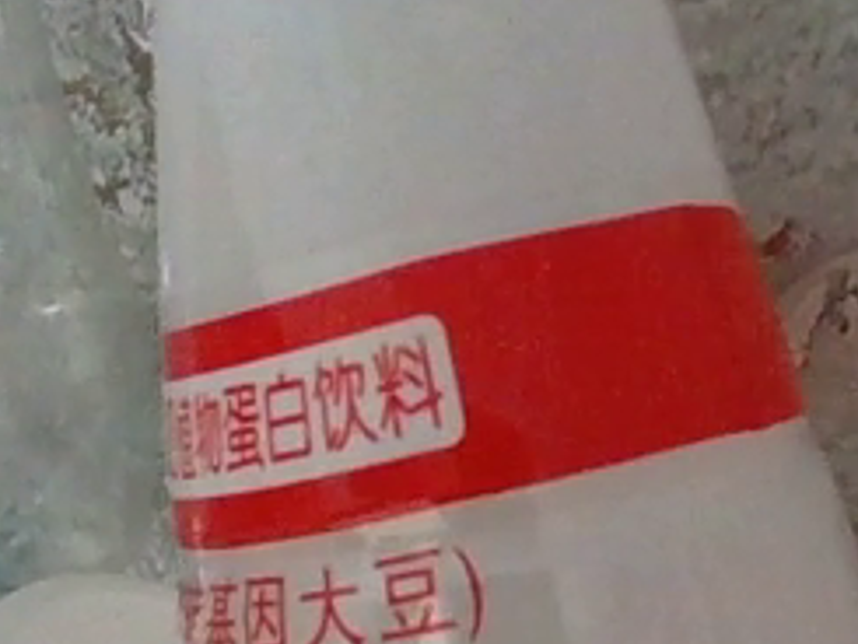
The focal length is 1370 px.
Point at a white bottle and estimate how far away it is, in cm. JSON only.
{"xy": [513, 526], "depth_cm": 7.2}
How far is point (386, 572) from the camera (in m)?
0.073
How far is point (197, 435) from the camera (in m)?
0.079
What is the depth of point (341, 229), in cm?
7.5
